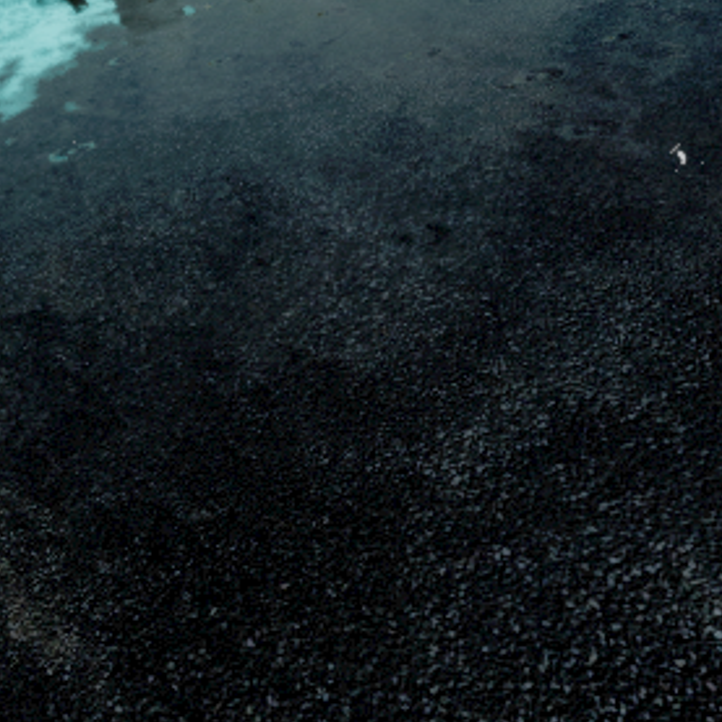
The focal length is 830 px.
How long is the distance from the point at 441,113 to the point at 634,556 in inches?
84.6

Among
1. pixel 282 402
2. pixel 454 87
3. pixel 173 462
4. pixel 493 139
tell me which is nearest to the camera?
pixel 173 462

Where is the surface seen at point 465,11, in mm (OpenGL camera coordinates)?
(429, 1606, -4293)

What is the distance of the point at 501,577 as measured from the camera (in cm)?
131

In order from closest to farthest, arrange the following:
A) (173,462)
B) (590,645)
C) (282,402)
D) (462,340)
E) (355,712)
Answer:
(355,712) < (590,645) < (173,462) < (282,402) < (462,340)

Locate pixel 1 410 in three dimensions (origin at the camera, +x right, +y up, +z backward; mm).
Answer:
(-864, -116, -1878)

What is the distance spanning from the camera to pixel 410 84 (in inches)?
137

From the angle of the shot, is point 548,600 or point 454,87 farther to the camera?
point 454,87

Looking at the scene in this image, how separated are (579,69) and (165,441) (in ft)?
7.44

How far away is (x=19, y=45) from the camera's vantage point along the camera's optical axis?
20.0ft

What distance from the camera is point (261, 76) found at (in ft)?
13.2

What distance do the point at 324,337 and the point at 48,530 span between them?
2.58 ft

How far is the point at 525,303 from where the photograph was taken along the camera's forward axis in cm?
198

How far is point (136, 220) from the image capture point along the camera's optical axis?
2.77 meters

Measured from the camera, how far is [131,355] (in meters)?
2.02

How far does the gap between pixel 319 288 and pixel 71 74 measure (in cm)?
350

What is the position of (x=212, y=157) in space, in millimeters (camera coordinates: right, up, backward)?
(-575, 755, -3177)

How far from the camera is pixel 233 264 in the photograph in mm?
2371

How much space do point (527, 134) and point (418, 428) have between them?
58.9 inches

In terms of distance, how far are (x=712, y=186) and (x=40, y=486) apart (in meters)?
1.78

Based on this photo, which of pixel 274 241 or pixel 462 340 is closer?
pixel 462 340

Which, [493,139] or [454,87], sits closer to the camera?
[493,139]

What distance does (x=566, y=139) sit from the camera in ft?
9.02
